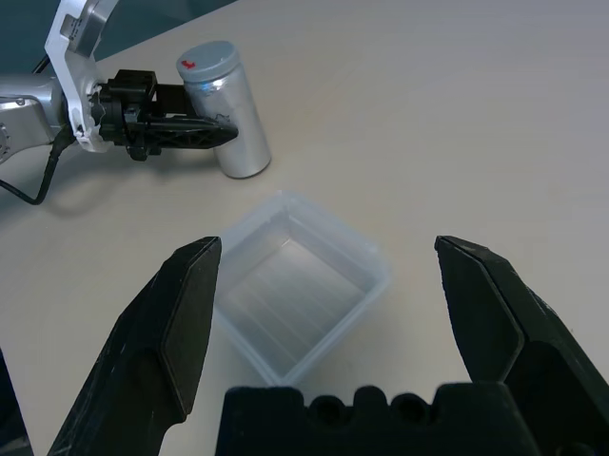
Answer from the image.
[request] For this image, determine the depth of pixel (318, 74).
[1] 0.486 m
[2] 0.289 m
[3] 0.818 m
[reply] [1] 0.486 m
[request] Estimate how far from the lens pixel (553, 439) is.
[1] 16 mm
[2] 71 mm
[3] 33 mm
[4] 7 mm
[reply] [2] 71 mm
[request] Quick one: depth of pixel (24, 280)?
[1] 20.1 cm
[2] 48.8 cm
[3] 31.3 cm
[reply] [3] 31.3 cm
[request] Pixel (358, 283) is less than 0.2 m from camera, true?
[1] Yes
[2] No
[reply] [2] No
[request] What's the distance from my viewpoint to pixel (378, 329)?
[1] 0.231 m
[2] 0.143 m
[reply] [1] 0.231 m
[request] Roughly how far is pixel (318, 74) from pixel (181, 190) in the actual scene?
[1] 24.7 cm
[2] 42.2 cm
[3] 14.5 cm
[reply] [1] 24.7 cm
